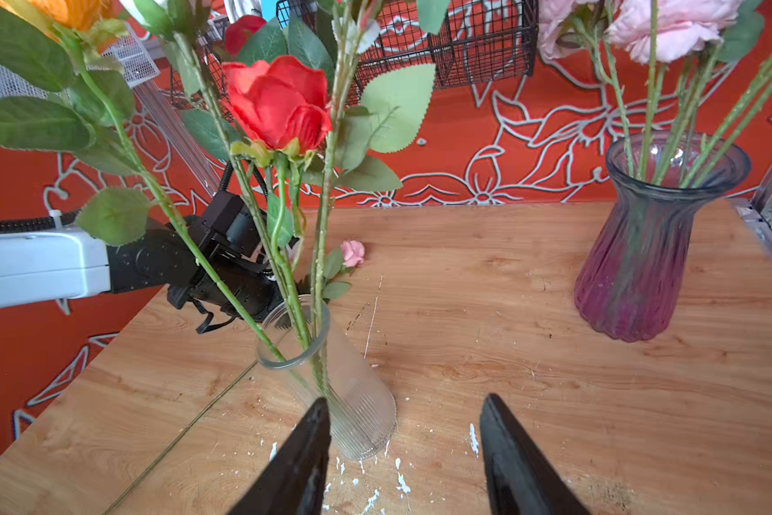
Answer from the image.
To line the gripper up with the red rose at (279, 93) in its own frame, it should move 7.2 cm left and 8.0 cm up.
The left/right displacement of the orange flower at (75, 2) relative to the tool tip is 20.8 cm left.
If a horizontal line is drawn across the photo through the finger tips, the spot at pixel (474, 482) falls below it.
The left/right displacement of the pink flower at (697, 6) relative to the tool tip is 20.4 cm right.
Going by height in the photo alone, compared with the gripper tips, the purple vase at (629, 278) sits higher.
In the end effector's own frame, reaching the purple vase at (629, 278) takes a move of 24.8 cm right, 9.7 cm down and 21.1 cm forward.
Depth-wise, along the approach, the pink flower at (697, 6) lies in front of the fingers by 18.8 cm.
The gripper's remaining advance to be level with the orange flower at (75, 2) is 17.2 cm.
